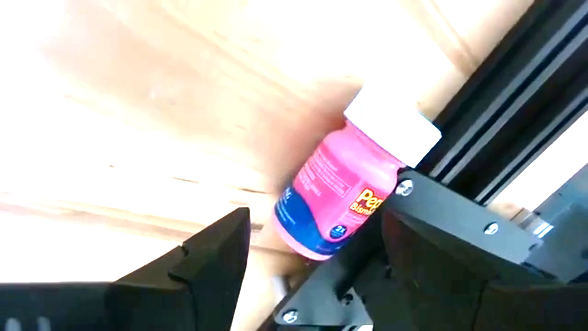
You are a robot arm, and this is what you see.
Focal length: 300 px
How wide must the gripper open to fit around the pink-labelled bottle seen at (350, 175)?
3.7 cm.

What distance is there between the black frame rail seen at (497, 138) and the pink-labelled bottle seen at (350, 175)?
10.4 cm.

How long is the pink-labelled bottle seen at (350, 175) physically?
7.7 cm.

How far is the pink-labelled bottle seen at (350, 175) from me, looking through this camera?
12.2 cm.

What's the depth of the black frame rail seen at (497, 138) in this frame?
16.7 cm.

